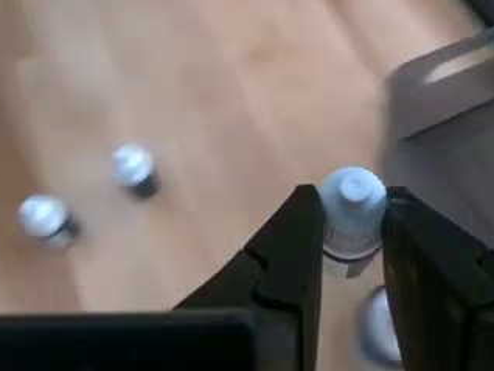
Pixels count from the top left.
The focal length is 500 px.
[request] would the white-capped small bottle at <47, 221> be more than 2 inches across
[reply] no
